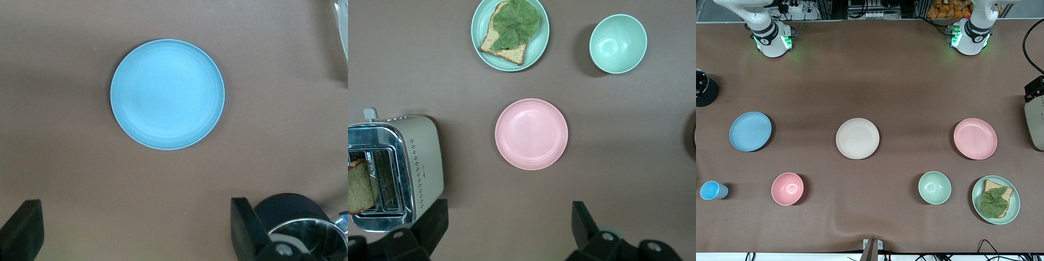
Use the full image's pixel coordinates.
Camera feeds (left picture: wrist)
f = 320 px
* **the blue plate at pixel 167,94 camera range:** 581 mm
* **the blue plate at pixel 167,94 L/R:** right
